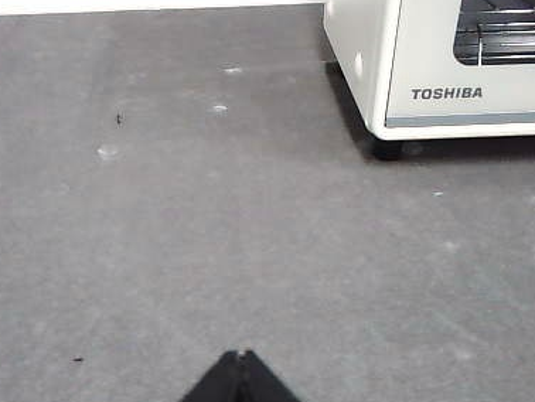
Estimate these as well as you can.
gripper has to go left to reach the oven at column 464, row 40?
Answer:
No
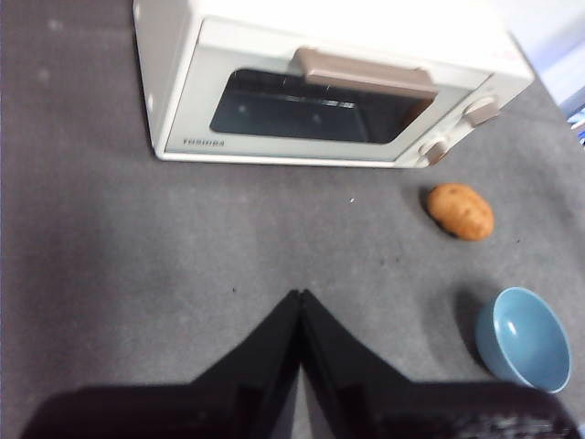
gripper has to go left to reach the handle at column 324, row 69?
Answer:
No
